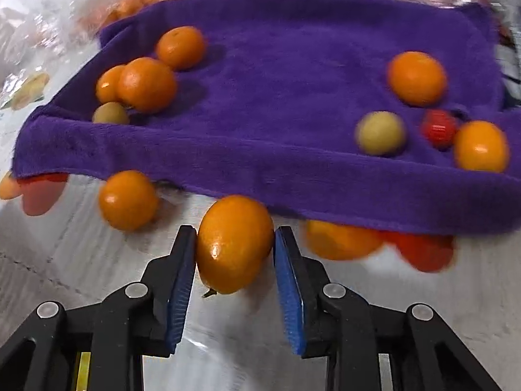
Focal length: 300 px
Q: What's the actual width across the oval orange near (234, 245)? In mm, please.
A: 29
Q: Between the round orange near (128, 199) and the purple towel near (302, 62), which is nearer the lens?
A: round orange
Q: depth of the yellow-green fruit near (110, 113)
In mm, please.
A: 188
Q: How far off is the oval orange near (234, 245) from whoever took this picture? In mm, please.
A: 106
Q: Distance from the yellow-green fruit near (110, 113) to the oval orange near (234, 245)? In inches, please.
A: 5.2
